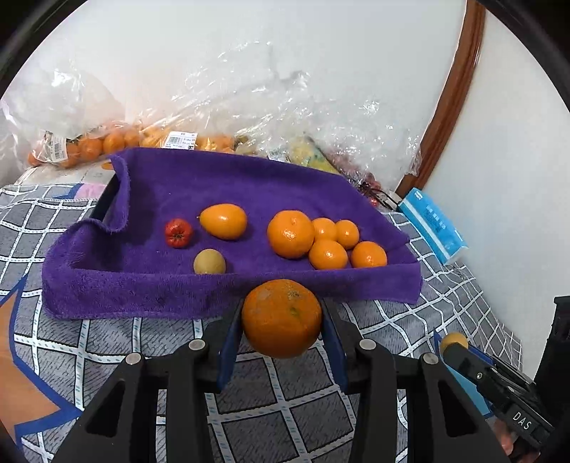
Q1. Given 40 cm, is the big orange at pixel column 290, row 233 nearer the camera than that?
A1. yes

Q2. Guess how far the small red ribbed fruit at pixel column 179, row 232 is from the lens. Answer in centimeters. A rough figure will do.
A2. about 16 cm

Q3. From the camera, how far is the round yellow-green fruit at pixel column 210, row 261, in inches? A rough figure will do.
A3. about 6 in

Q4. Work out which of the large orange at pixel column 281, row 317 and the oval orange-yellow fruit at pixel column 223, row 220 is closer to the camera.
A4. the large orange

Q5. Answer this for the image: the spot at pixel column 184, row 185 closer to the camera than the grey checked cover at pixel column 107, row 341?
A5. no

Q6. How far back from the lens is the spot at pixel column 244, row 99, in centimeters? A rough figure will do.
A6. about 31 cm

